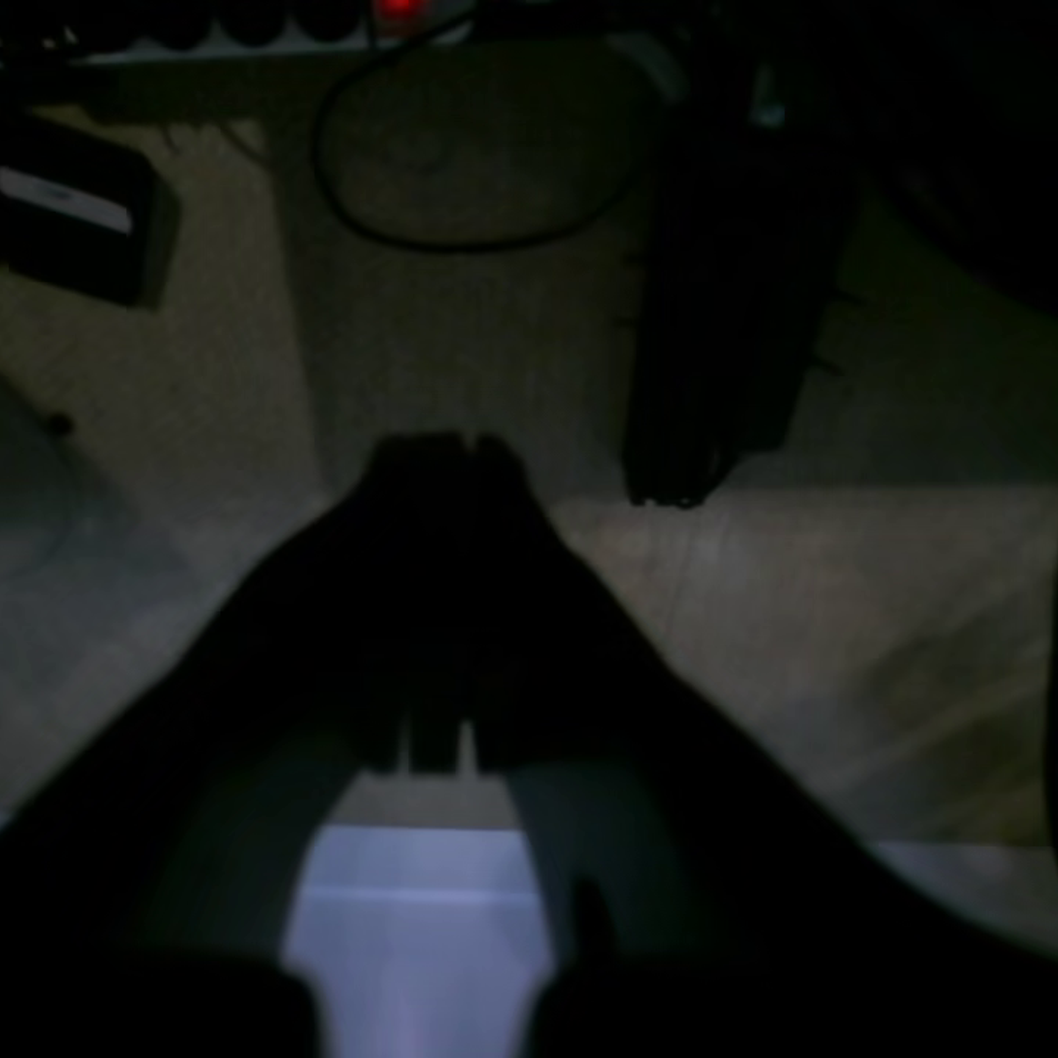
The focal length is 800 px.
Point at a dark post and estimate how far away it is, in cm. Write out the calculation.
Location: (717, 338)
Opposite edges: (642, 297), (820, 323)
Apparent size = √((820 − 642)² + (323 − 297)²) = 180 px
Actual size ≈ 12.2 cm
Depth = focal length × actual size / apparent size = 800 × 12.2 / 180 = 54.2 cm
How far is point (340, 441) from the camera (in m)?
0.673
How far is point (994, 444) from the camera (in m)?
0.650
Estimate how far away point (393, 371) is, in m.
0.627
